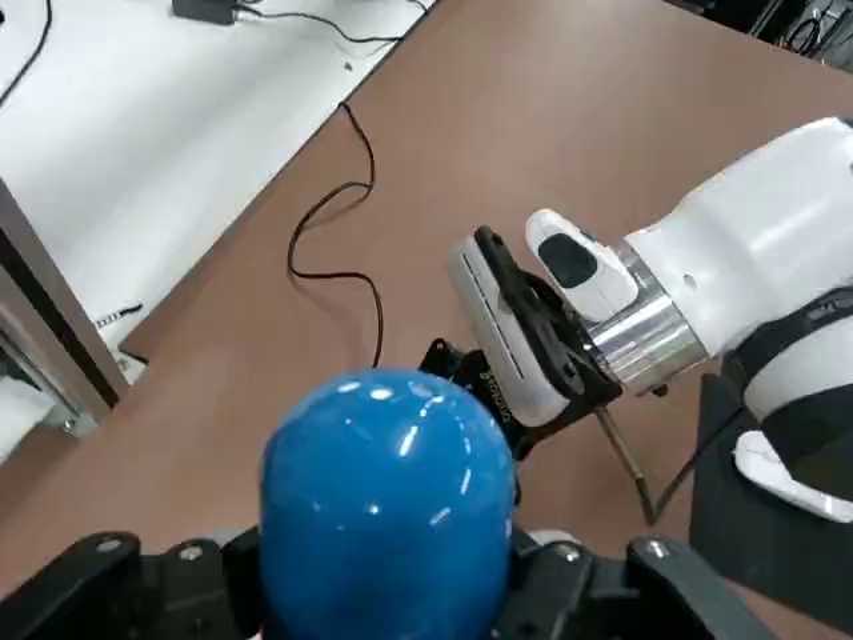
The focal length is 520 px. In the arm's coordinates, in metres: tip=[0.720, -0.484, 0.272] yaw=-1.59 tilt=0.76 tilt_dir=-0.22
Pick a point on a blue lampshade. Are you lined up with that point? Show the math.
Blue lampshade: pixel (387, 496)
Going straight down, the gripper lands at: (401, 495)
Offset right in the picture ≈ -0.010 m
Offset up in the picture ≈ -0.018 m
Picture right, in the arm's axes = (cos(yaw), sin(yaw)) = (cos(-1.59), sin(-1.59)) = (-0.019, -1.000)
Picture up, in the arm's axes = (-sin(yaw), cos(yaw)) = (1.000, -0.019)
Move = offset right × picture right + offset up × picture up = -0.010 × (-0.019, -1.000) + (-0.018) × (1.000, -0.019) = (-0.018, 0.010) m
Target = tip + move = (0.720, -0.484) + (-0.018, 0.010) = (0.702, -0.474) m
Distance to move = √((-0.018)² + 0.010²) = 0.021 m
Lined up (within 0.02 m)? 0.021 ≥ 0.02, so no
